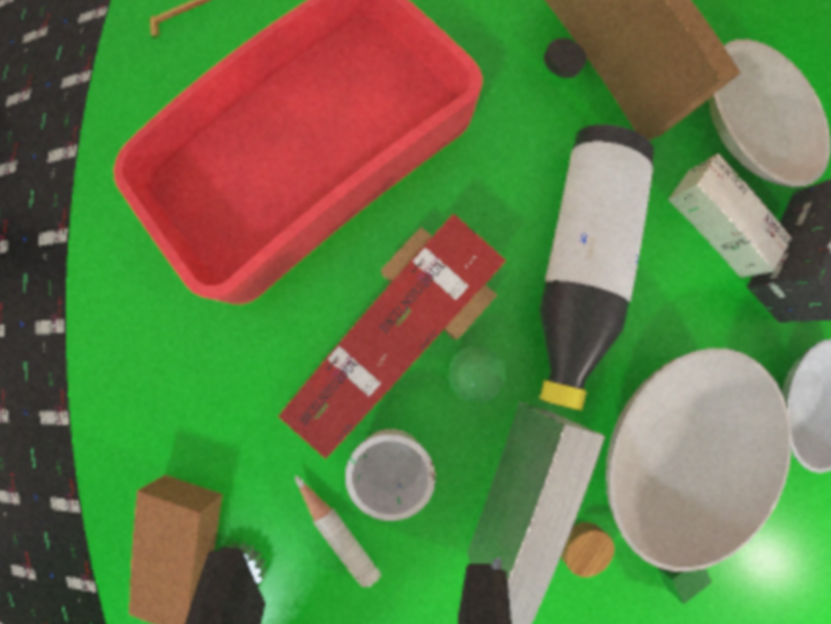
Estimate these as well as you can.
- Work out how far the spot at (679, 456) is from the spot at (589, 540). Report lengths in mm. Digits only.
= 104
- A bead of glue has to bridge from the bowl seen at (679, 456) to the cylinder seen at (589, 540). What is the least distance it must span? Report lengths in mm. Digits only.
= 18
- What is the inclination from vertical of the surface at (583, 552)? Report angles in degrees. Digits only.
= 90
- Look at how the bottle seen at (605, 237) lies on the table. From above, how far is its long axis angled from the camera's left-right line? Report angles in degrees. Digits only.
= 76
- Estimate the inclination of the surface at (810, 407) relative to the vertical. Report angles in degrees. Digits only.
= 90
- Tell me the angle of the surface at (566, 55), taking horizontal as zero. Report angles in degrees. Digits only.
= 1
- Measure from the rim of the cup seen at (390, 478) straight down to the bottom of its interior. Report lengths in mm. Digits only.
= 41
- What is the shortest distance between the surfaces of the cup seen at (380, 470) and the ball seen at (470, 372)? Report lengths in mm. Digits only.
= 43
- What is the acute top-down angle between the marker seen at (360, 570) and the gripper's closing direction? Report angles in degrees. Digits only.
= 55
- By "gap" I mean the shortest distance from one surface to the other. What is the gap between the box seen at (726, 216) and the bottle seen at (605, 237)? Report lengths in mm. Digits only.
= 36
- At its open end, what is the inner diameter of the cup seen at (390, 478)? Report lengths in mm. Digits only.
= 50
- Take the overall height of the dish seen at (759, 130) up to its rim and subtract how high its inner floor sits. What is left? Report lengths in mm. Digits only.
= 37
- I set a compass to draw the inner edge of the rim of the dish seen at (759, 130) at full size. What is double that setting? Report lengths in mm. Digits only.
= 136
